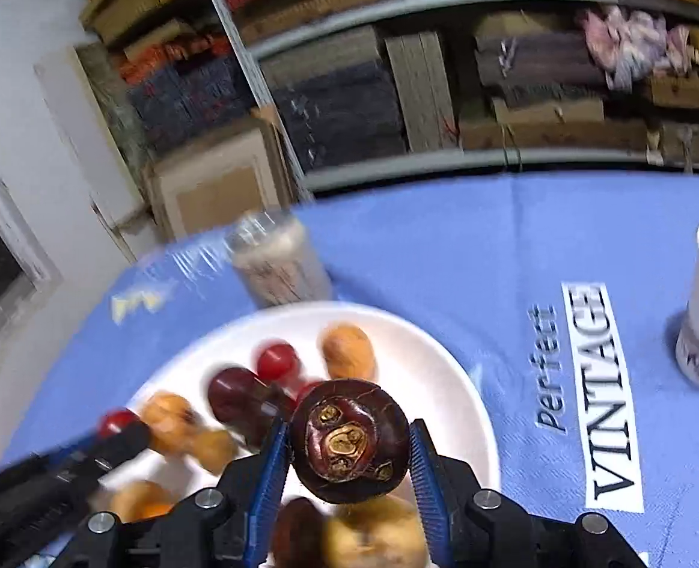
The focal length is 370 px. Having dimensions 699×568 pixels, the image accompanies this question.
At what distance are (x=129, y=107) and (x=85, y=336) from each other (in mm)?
1318

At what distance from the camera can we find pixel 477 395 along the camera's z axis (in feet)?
0.530

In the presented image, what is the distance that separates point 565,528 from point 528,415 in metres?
0.126

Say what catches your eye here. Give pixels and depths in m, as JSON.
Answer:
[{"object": "dark mangosteen", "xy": [350, 439], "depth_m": 0.102}]

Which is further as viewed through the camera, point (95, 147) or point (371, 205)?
point (95, 147)

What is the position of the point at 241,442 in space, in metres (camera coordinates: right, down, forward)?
(-0.066, 0.095, 0.203)

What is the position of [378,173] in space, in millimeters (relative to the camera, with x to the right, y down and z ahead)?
(97, -373, 1205)

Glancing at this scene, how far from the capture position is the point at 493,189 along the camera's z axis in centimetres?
37.3

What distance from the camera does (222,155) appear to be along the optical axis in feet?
3.909

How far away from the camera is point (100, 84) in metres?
1.111

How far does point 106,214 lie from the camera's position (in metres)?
1.223

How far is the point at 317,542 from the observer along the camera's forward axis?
4.92 inches

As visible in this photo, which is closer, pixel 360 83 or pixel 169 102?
pixel 360 83

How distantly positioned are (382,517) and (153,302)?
413 mm

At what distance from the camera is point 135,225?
1354 mm

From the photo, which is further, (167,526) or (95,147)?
(95,147)

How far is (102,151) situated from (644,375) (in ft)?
5.438

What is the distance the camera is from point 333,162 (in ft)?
4.106
